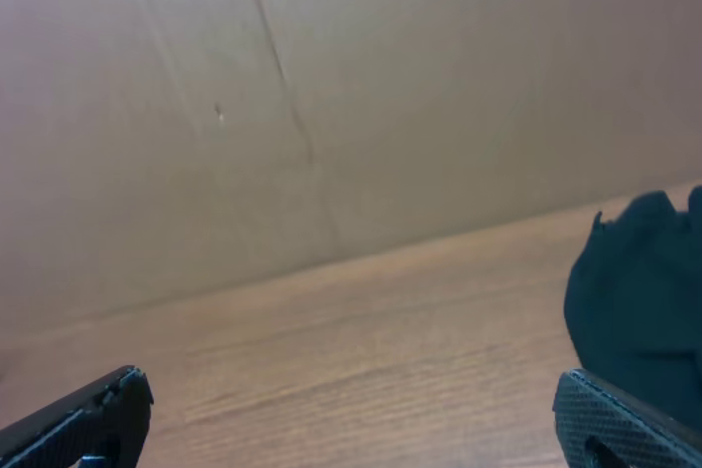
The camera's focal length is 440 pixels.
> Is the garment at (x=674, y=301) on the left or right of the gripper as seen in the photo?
right
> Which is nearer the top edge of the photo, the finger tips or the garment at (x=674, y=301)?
the garment at (x=674, y=301)
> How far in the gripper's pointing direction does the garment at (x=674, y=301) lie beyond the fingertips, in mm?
246
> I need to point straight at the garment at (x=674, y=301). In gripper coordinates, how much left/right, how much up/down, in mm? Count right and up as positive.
(280, -139)
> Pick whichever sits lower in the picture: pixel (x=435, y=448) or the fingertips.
pixel (x=435, y=448)
